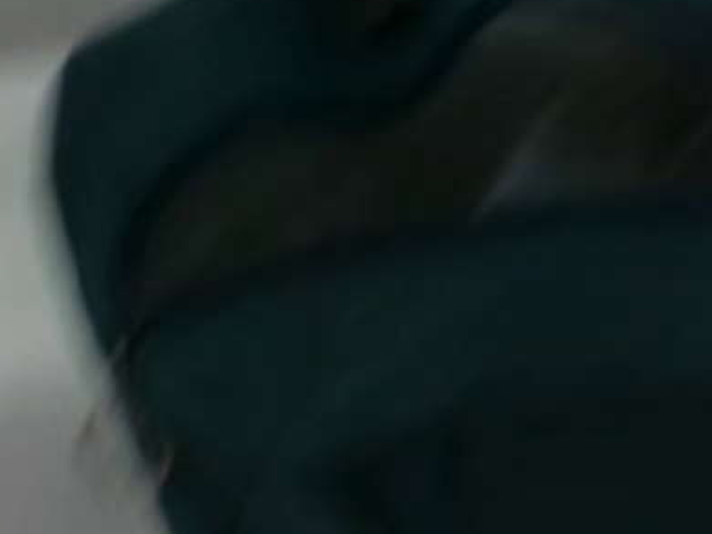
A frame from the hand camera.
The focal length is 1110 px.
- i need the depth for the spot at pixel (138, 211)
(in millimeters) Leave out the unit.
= 299
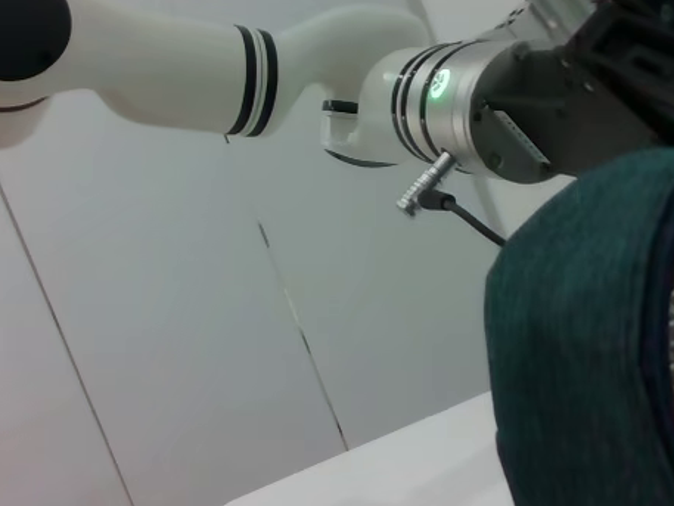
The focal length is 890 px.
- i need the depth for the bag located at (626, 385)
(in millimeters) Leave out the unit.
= 169
